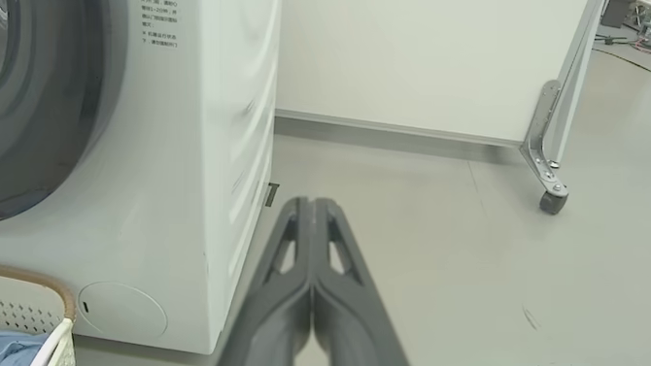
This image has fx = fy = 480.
(1) Can you estimate how far the point at (x=548, y=262) is from the point at (x=514, y=209), in millimetres? Return JSON.
Solution: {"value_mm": 154}
(2) I need to know which of the point at (x=12, y=349) and the point at (x=430, y=113) is farther from the camera. Return JSON.
Solution: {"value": "point at (x=430, y=113)"}
(3) Tell me the distance between the camera and the point at (x=549, y=309). In millimetres, please. Return JSON.
Solution: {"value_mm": 773}
(4) The point at (x=514, y=209) vs the point at (x=458, y=296), which is nearer the lens? Return JSON.
Solution: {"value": "point at (x=458, y=296)"}
(5) Estimate the true distance between the point at (x=458, y=296) and the point at (x=549, y=309). In millimetres, please. Return JSON.
Solution: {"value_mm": 142}
(6) please estimate depth for the point at (x=360, y=11)
In millimetres, please. Return JSON.
Solution: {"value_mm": 938}
(7) distance camera the point at (x=548, y=262)
In millimetres, please. Return JSON.
Solution: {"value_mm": 872}
(8) Compute the norm of the vector from the point at (x=12, y=349) to the point at (x=360, y=11). In millimetres, please. Return JSON.
Solution: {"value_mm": 798}
